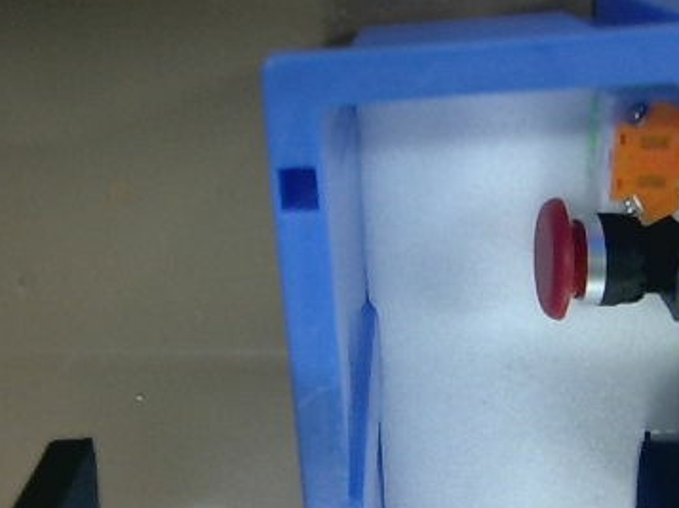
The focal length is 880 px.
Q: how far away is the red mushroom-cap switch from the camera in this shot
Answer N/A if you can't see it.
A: 25.3 cm
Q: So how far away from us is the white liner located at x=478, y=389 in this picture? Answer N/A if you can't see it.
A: 30.7 cm
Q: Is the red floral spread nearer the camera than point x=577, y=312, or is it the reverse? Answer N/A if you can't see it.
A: N/A
